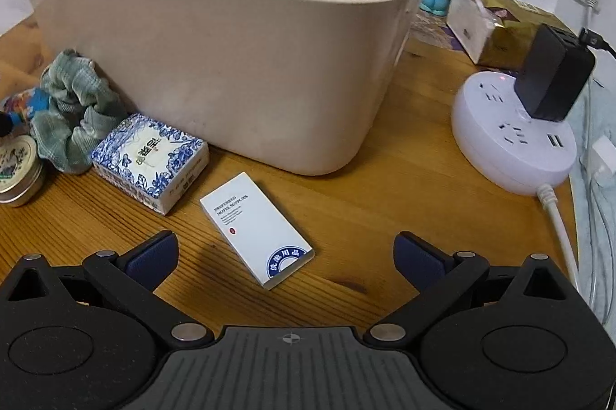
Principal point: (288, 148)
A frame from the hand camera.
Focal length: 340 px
Taking the camera as the origin, where is the green scrunchie? Express it as x, y, z in m along x right, y down, z forward.
[-0.152, -0.034, 0.200]
x, y, z in m of the blue-and-white floral pack relative to the camera (x right, y down, z forward)?
[-0.078, 0.002, 0.176]
With the camera at the origin and axes x right, y down, z forward, what are the coordinates of the white round power strip in m?
[0.153, -0.014, 0.192]
Could you estimate the x, y, z coordinates of the black charger relative to the camera? I'd like them in m, and the axes are x right, y down, z forward.
[0.181, -0.057, 0.172]
